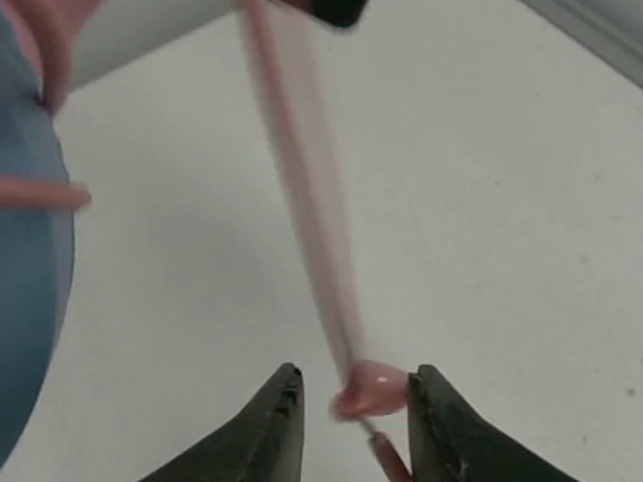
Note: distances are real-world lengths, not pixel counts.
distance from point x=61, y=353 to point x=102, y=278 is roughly 70 mm
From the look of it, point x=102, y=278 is 567 mm from the camera.
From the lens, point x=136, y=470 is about 463 mm away.
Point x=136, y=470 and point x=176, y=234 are 200 mm apart.
